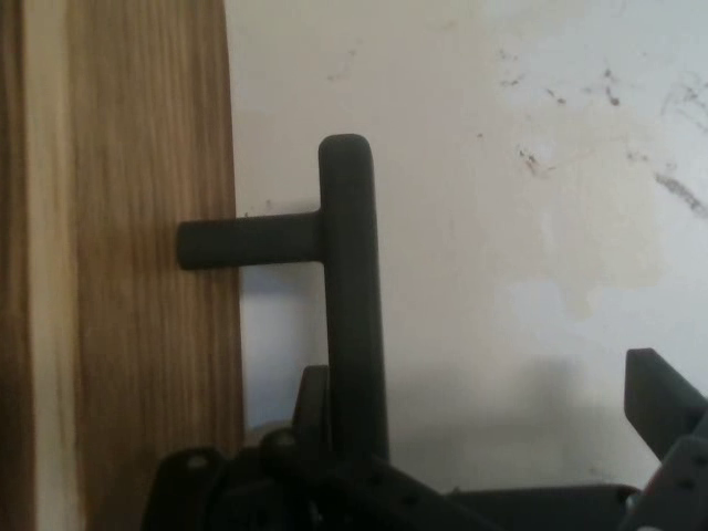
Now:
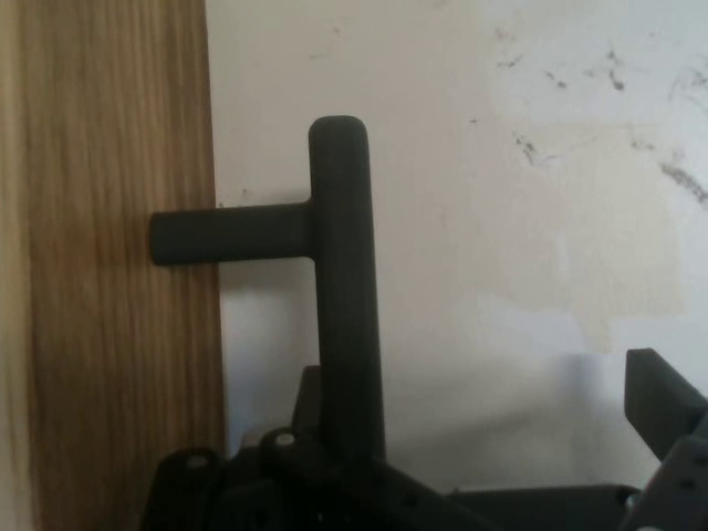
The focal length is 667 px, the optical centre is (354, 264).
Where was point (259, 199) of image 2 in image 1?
[281, 209]
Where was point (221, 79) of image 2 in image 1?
[246, 99]
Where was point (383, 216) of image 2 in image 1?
[395, 224]
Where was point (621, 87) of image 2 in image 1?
[616, 103]
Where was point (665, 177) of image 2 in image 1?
[659, 186]
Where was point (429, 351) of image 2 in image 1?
[439, 349]
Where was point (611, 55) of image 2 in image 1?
[607, 74]
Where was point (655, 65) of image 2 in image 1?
[649, 82]
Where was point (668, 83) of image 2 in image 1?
[662, 99]
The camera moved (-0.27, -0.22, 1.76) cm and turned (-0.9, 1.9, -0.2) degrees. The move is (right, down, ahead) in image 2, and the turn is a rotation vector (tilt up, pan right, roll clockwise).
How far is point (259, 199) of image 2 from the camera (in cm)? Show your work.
In image 1: (281, 209)
Lens distortion: small
With the camera's turn undone = (281, 209) rotated by (0.9, -1.9, 0.2) degrees = (259, 198)
Parallax in y = 198 − 199 = -1 px, too small to triangulate
Depth by eye ≈ 23.4 cm
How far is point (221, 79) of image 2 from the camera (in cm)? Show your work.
In image 1: (246, 99)
Lens distortion: small
With the camera's turn undone = (246, 99) rotated by (0.9, -1.9, 0.2) degrees = (223, 86)
Parallax in y = 86 − 79 = 7 px, too small to triangulate
Depth by eye ≈ 23.6 cm
